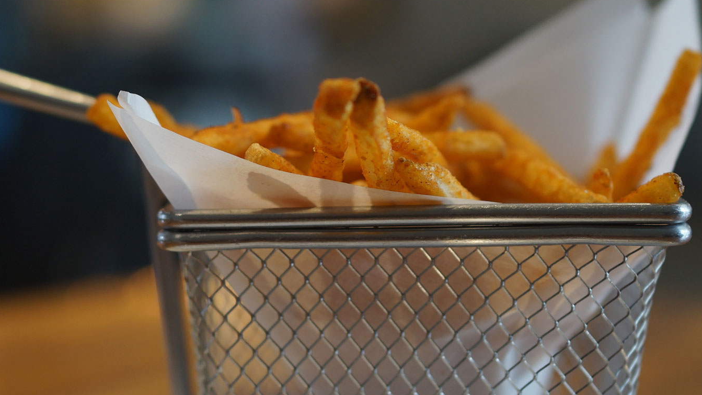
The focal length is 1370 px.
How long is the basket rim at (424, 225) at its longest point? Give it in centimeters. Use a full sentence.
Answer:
The physical length of the basket rim at (424, 225) comes to roughly 10.1 centimeters.
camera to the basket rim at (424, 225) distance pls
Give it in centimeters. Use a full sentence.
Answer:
The estimated depth of the basket rim at (424, 225) from the camera is 26.1 centimeters.
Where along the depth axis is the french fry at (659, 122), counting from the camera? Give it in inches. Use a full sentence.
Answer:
The range from the camera to the french fry at (659, 122) is 11.8 inches.
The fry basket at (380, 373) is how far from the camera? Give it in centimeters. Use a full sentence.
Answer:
The fry basket at (380, 373) lies at roughly 27.9 centimeters from the camera.
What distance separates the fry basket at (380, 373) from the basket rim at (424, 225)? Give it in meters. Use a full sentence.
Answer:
As the crow flies, the fry basket at (380, 373) to the basket rim at (424, 225) is 0.035 meters.
